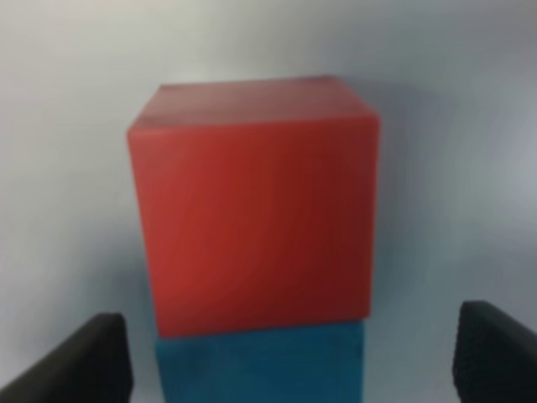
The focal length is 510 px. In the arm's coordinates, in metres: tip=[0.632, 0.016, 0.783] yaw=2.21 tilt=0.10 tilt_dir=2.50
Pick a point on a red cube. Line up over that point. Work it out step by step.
Red cube: at (252, 202)
Where the gripper would land: (280, 329)
Offset right in the image ≈ -0.009 m
Offset up in the image ≈ 0.039 m
Image right, in the arm's axes = (cos(yaw), sin(yaw)) = (cos(2.21), sin(2.21)) = (-0.597, 0.803)
Image up, in the arm's axes = (-sin(yaw), cos(yaw)) = (-0.803, -0.597)
Move = offset right × image right + offset up × image up = -0.009 × (-0.597, 0.803) + 0.039 × (-0.803, -0.597) = (-0.026, -0.031) m
Target = tip + move = (0.632, 0.016) + (-0.026, -0.031) = (0.606, -0.015) m
Length of the move = √((-0.026)² + (-0.031)²) = 0.040 m
Lined up before the move (within 0.02 m)? 0.040 ≥ 0.02, so no
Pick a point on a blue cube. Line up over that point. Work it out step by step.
Blue cube: at (261, 365)
Where the gripper would land: (280, 329)
Offset right in the image ≈ -0.007 m
Offset up in the image ≈ 0.006 m (as if seen from straight overhead; perspective puts the point's pixel below the landing spot)
Image right, in the arm's axes = (cos(yaw), sin(yaw)) = (cos(2.21), sin(2.21)) = (-0.597, 0.803)
Image up, in the arm's axes = (-sin(yaw), cos(yaw)) = (-0.803, -0.597)
Move = offset right × image right + offset up × image up = -0.007 × (-0.597, 0.803) + 0.006 × (-0.803, -0.597) = (-0.001, -0.009) m
Target = tip + move = (0.632, 0.016) + (-0.001, -0.009) = (0.631, 0.007) m
Length of the move = √((-0.001)² + (-0.009)²) = 0.009 m
Lined up before the move (within 0.02 m)? 0.009 < 0.02, so yes
